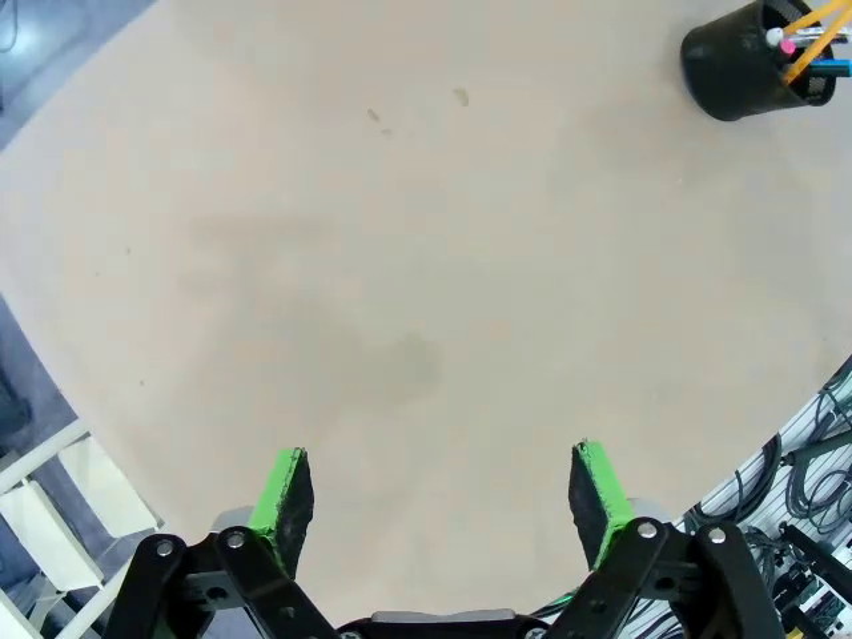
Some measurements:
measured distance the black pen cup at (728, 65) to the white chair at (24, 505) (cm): 133
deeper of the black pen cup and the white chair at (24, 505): white chair
